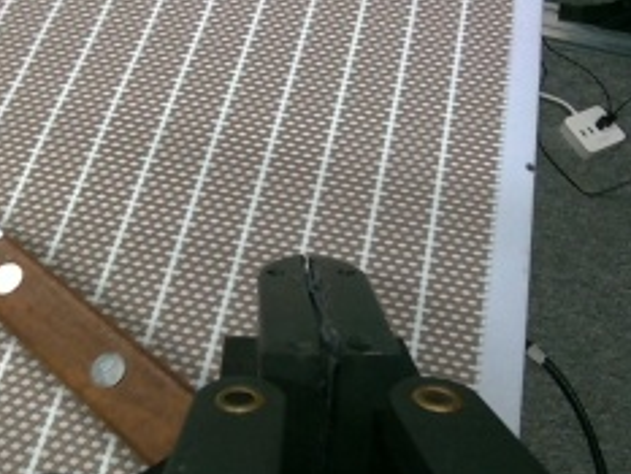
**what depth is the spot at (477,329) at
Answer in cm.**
12.0 centimetres

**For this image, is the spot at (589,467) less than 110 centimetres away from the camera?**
yes

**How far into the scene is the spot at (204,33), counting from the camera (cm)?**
14.9 centimetres

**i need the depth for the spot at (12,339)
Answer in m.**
0.110 metres

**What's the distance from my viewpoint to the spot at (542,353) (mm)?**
801 millimetres

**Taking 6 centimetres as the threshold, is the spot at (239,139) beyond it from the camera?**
yes

